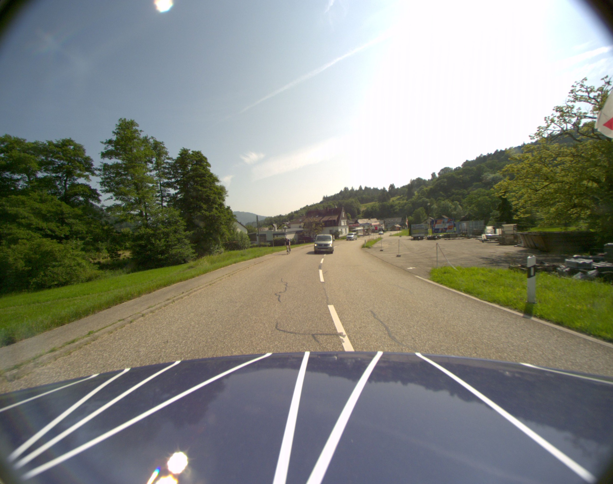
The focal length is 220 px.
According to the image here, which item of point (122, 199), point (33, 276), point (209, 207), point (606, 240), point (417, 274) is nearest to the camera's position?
point (417, 274)

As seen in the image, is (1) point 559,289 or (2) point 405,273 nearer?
(1) point 559,289

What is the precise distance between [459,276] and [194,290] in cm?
985

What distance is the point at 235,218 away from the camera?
43.6 meters

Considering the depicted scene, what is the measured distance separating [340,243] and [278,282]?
34.6m

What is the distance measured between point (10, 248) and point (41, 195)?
6.22m

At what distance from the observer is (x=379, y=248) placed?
89.9 feet

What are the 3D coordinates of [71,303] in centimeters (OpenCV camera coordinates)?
(-1522, 378, 1387)

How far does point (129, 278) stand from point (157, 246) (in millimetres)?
9048

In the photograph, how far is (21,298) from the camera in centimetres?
1620

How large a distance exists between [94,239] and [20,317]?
868 inches

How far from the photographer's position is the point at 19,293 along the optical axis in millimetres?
18236

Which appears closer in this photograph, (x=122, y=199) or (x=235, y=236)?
(x=122, y=199)

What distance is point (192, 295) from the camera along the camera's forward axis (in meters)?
6.42

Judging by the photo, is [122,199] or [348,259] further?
[122,199]

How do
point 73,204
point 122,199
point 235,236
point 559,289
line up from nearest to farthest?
point 559,289, point 73,204, point 122,199, point 235,236

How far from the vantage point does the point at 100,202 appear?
27.5m

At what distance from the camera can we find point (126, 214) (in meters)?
27.9

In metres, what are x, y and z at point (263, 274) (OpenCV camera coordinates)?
(-2.15, 1.46, 10.54)

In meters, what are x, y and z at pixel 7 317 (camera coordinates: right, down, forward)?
(-16.10, 3.92, 11.54)

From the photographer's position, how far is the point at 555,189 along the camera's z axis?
14.3 m

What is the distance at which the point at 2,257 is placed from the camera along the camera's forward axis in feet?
57.6

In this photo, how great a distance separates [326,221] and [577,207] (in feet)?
189
